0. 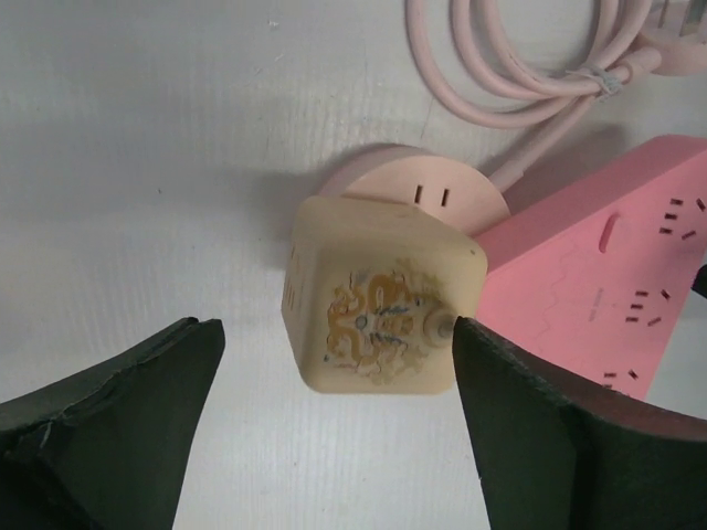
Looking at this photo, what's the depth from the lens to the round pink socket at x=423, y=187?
Maybe 8.6 inches.
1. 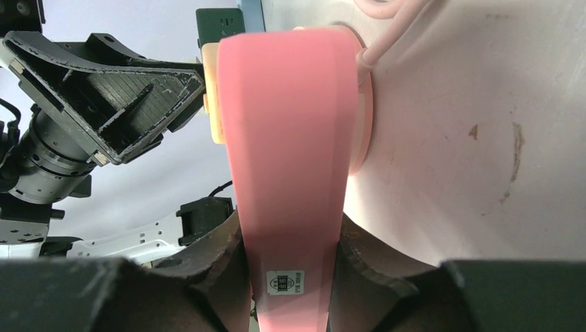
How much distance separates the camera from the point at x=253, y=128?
Depth: 2.6 inches.
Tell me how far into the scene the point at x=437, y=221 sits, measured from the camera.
Somewhere near 5.2 inches.
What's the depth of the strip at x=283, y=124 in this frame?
I'd estimate 2.5 inches.
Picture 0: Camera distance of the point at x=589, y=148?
Approximately 10.2 inches.
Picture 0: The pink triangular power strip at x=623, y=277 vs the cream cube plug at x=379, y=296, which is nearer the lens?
Going with the cream cube plug.
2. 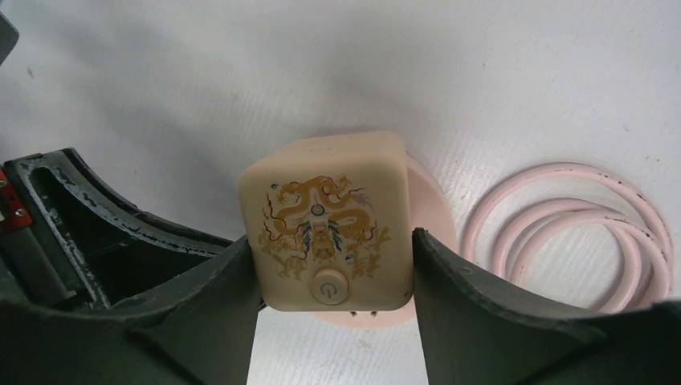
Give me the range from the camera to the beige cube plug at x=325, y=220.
Approximately 4.5 inches.
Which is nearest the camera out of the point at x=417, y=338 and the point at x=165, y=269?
It looks like the point at x=165, y=269 is nearer.
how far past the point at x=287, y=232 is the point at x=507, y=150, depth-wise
by 3.2 inches
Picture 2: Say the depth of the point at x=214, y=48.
Around 8.1 inches.
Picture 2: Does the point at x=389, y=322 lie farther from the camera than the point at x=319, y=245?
yes
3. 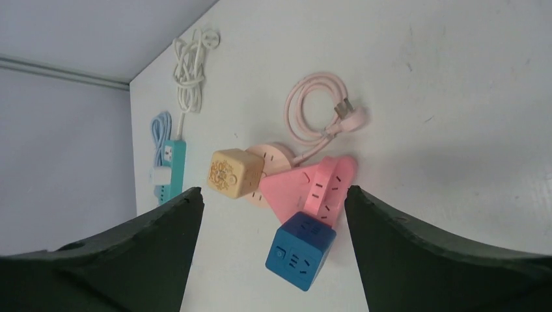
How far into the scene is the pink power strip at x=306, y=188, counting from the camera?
I'd estimate 14.5 inches.
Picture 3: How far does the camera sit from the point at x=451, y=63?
11.8 inches.
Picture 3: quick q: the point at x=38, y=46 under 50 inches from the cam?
yes
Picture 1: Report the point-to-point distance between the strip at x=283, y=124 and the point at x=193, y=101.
Around 6.5 inches, point to point.
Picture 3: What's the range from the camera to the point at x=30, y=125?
Close to 29.5 inches.
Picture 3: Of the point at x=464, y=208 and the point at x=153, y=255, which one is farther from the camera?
The point at x=464, y=208 is deeper.
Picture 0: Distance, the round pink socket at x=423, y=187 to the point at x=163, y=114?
I get 4.5 inches.
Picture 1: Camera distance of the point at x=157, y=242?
18.5 inches or so.
